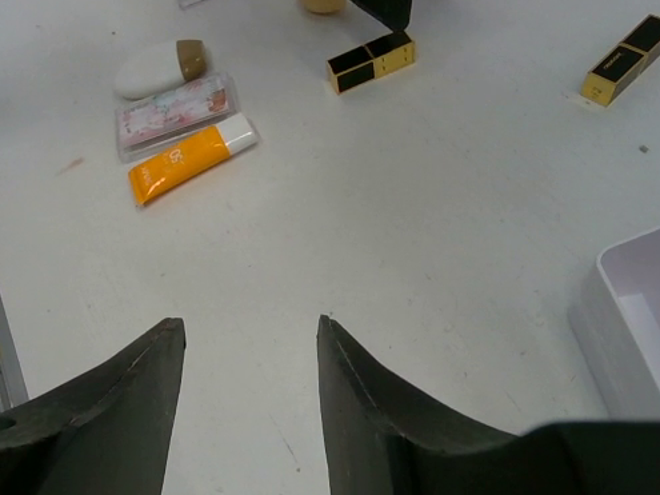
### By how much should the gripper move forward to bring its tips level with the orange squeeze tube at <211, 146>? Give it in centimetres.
Around 28.4 cm to go.

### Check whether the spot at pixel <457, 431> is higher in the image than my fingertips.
No.

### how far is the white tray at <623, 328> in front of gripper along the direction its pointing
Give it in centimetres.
Around 6.0 cm forward.

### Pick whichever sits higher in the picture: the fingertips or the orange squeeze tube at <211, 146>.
The orange squeeze tube at <211, 146> is higher in the picture.

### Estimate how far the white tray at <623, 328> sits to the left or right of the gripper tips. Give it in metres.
Best guess: 0.180 m right.

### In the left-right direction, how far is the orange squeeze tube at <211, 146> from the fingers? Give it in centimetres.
4.8 cm left.

